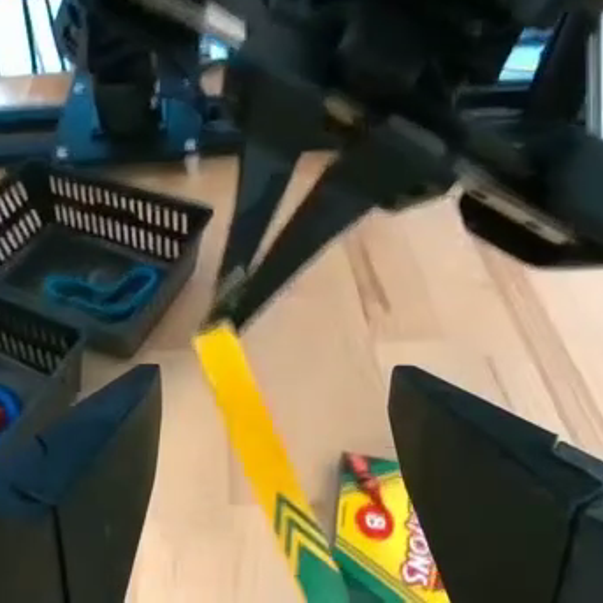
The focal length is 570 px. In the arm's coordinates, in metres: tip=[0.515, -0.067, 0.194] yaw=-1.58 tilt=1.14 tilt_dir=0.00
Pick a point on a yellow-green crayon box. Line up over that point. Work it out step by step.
Yellow-green crayon box: at (382, 551)
Where the gripper would land: (270, 443)
Gap right in the picture ≈ 0.059 m
Gap up in the picture ≈ 0.038 m (measured parallel to the ground, though from here the point appears below the landing spot)
Picture right, in the arm's axes = (cos(yaw), sin(yaw)) = (cos(-1.58), sin(-1.58)) = (-0.009, -1.000)
Picture up, in the arm's axes = (-sin(yaw), cos(yaw)) = (1.000, -0.009)
Move = gap right × picture right + gap up × picture up = 0.059 × (-0.009, -1.000) + 0.038 × (1.000, -0.009) = (0.037, -0.059) m
Goal = tip + move = (0.515, -0.067) + (0.037, -0.059) = (0.552, -0.126) m
Distance to move = √(0.037² + (-0.059)²) = 0.070 m
Lined up before the move (within 0.02 m)? 0.070 ≥ 0.02, so no
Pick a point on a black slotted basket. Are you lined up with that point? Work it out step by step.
Black slotted basket: at (58, 222)
Where the gripper would land: (270, 443)
Gap right in the picture ≈ -0.140 m
Gap up in the picture ≈ 0.283 m
Picture right, in the arm's axes = (cos(yaw), sin(yaw)) = (cos(-1.58), sin(-1.58)) = (-0.009, -1.000)
Picture up, in the arm's axes = (-sin(yaw), cos(yaw)) = (1.000, -0.009)
Move = gap right × picture right + gap up × picture up = -0.140 × (-0.009, -1.000) + 0.283 × (1.000, -0.009) = (0.284, 0.137) m
Goal = tip + move = (0.515, -0.067) + (0.284, 0.137) = (0.799, 0.070) m
Distance to move = √(0.284² + 0.137²) = 0.315 m
Lined up (within 0.02 m)? 0.315 ≥ 0.02, so no
